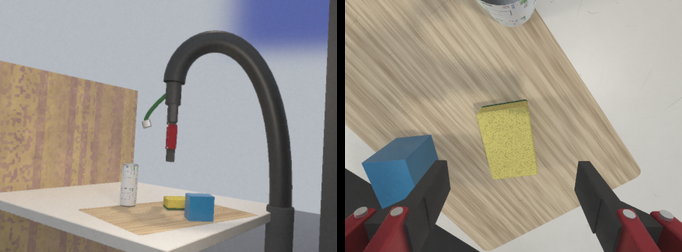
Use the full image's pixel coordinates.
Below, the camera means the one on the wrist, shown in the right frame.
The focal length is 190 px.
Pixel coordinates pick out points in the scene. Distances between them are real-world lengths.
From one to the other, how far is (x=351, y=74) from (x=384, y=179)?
150mm

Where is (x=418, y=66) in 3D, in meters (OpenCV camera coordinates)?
(-0.124, -0.077, 0.247)

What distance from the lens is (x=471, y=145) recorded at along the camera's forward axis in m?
0.29

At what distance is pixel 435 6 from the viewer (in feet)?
0.72

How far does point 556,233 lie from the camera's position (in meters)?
0.35

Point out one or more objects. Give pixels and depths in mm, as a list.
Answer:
- block [399,167]: 225 mm
- sponge [508,139]: 243 mm

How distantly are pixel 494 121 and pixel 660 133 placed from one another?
0.23 m

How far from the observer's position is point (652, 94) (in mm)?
248

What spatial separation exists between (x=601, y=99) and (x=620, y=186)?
147 mm

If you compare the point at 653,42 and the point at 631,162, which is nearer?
the point at 653,42

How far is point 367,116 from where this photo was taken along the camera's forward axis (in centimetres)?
27.7

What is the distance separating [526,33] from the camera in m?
0.23

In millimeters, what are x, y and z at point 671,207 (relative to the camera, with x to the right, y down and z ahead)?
(250, 129, 316)

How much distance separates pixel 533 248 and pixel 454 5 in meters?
0.41

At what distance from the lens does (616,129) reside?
269mm

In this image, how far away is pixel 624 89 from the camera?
0.25 m
